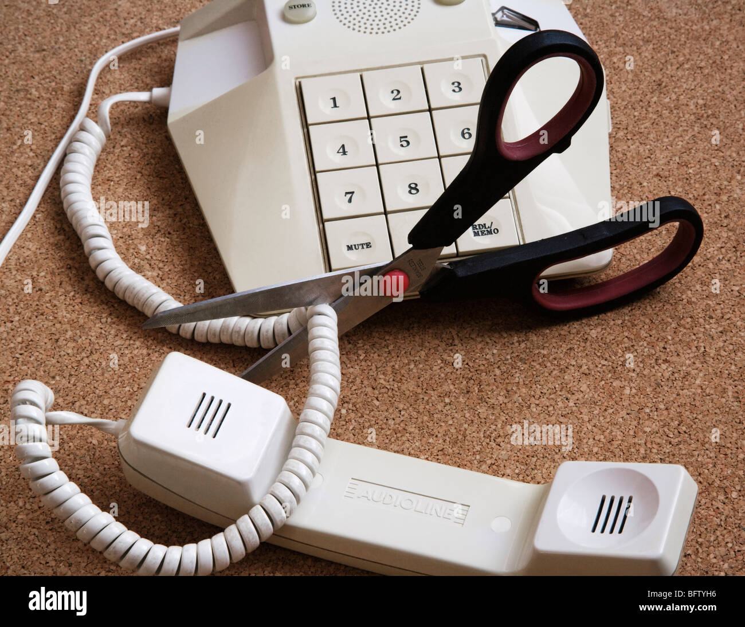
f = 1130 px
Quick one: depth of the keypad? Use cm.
44.4 centimeters
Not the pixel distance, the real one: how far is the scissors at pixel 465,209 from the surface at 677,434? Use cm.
11.3 centimeters
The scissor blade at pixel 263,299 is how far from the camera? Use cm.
41.0 centimeters
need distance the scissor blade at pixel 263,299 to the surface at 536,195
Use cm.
11.4 centimeters
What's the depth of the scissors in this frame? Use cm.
38.5 centimeters
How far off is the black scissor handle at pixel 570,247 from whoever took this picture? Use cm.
41.7 centimeters
